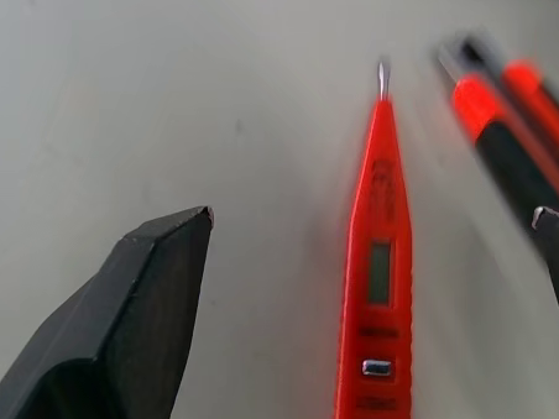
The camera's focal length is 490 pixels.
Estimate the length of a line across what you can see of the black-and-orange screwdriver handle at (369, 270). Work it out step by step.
Actual span ≈ 1.6 cm
Endpoints: (345, 270), (411, 270)
Apparent span = 411 − 345 = 66 px
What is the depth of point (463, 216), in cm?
13.3
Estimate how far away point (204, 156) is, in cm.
13.2
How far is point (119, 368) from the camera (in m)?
0.062
